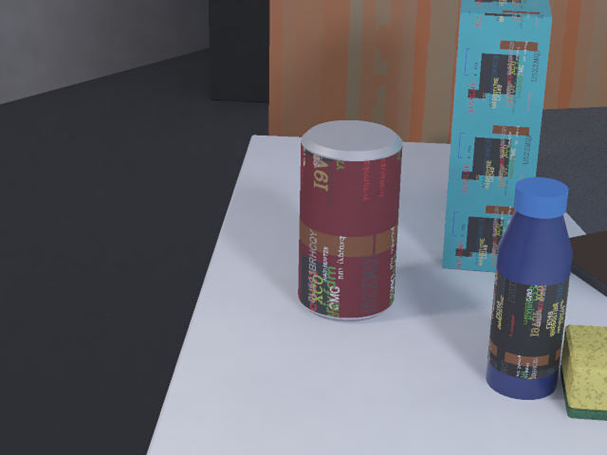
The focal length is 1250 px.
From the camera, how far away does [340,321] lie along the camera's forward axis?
83.6cm

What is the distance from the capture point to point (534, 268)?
71.5 cm

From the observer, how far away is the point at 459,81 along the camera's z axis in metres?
0.851

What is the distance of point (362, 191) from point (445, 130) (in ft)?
2.105

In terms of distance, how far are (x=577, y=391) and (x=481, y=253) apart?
19.4 cm

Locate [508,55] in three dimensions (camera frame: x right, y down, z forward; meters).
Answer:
(0.138, -0.116, 0.839)

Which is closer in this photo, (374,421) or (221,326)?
(374,421)

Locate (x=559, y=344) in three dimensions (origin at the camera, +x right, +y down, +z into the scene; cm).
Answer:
(15.2, 7.0, 74.5)

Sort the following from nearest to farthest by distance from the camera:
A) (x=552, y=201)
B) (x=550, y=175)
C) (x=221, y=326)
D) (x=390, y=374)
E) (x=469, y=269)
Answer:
(x=552, y=201)
(x=390, y=374)
(x=221, y=326)
(x=469, y=269)
(x=550, y=175)

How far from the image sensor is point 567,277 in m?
0.728

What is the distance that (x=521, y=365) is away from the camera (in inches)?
29.21

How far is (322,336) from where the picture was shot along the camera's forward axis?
81.6 cm

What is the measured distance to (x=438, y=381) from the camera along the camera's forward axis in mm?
769

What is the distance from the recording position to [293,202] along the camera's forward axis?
1.016m

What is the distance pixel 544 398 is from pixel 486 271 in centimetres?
17.0

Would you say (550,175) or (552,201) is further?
(550,175)

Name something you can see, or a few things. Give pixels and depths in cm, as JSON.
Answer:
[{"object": "bottle", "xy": [530, 293], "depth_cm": 72.2}, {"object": "box", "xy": [493, 123], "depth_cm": 86.0}]

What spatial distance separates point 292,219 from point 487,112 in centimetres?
20.0
